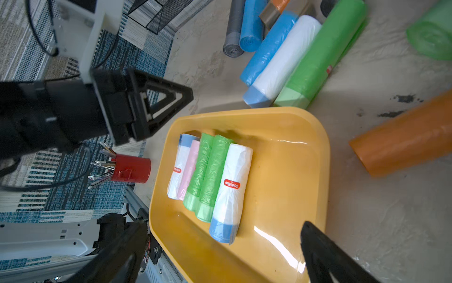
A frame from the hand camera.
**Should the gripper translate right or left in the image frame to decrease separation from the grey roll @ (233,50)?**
Right.

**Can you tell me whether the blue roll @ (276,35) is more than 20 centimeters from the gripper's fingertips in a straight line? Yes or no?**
Yes.

